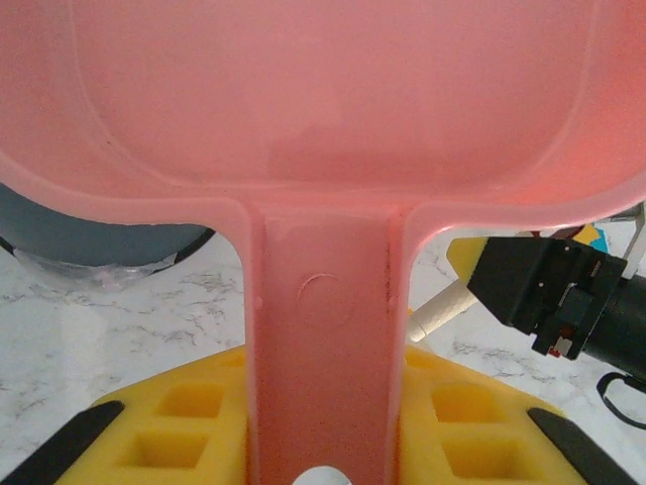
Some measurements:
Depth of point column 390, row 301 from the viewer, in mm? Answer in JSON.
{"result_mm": 60}
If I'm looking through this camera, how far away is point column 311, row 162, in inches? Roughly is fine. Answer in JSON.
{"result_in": 4}
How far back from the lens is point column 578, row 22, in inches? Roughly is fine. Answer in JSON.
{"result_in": 3}
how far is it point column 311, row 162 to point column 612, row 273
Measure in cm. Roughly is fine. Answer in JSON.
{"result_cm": 20}
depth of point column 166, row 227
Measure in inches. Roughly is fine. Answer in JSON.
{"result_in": 12}
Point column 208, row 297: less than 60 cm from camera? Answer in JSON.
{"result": true}
